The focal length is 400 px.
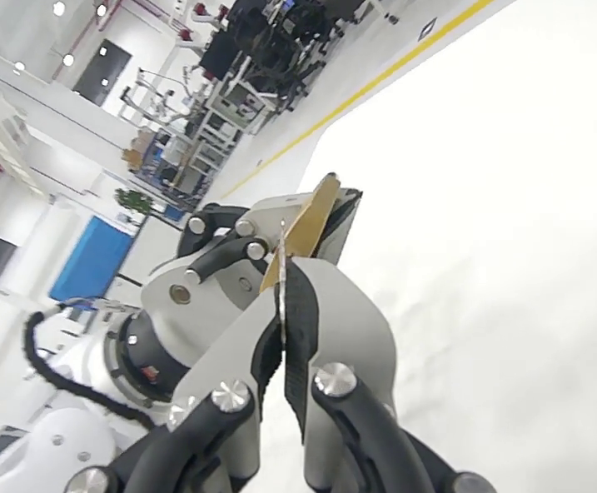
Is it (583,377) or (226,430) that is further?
(583,377)

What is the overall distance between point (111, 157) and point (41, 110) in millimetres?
920

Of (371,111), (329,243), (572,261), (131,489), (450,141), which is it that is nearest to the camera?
(131,489)

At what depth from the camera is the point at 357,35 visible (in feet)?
11.92

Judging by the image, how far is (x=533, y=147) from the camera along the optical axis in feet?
0.90

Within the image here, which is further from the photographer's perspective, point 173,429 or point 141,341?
point 141,341

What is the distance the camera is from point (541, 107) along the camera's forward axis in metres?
0.29

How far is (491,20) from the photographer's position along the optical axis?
0.40 metres

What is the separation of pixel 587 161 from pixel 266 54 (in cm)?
468.4

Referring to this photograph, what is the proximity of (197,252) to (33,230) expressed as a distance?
641.3 cm

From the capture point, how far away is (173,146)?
18.429ft

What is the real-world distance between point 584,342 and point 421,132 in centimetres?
27.4

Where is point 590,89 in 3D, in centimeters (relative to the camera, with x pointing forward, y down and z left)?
(25.8, -9.6, -17.9)

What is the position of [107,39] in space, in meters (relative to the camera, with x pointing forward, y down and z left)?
(5.856, -3.073, 2.757)

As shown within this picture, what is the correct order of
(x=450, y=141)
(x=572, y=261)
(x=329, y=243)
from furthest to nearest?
1. (x=450, y=141)
2. (x=572, y=261)
3. (x=329, y=243)

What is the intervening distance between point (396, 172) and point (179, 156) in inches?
223.10

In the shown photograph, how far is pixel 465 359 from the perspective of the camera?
0.778 feet

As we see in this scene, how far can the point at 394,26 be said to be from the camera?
9.687 feet

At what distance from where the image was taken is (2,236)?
526.4 cm

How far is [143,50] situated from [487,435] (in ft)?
23.08

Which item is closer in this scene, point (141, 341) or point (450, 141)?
point (141, 341)

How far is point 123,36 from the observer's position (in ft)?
19.54

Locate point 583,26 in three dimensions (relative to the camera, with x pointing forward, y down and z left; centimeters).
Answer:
(29.0, -15.1, -19.6)
